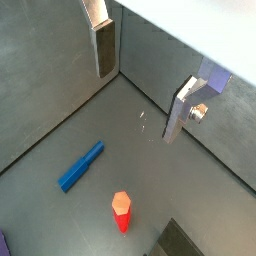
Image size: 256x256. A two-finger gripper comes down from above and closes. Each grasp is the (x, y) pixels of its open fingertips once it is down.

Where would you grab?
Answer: [[77, 155], [91, 179]]

